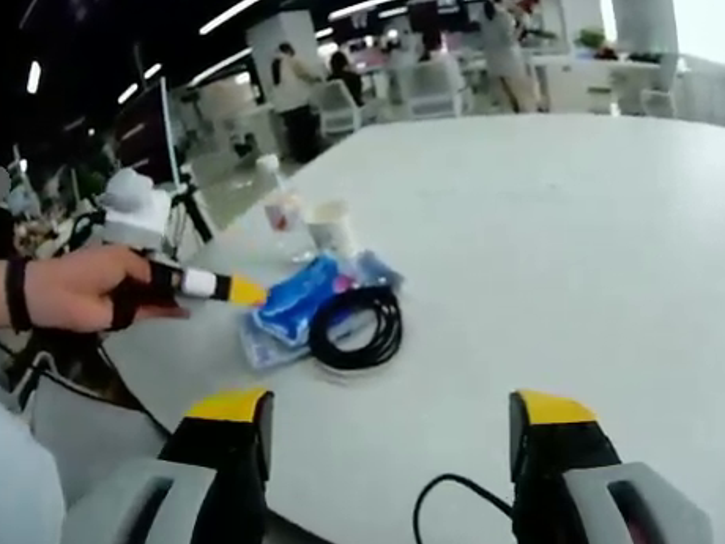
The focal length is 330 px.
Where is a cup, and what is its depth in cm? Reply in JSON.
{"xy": [330, 224], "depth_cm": 45.5}
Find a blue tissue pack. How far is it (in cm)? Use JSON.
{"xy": [275, 330], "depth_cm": 36.8}
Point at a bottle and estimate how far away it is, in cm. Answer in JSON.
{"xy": [284, 216], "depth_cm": 48.9}
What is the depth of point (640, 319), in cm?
27.6
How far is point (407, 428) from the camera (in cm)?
26.0
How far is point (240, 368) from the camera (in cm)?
36.1
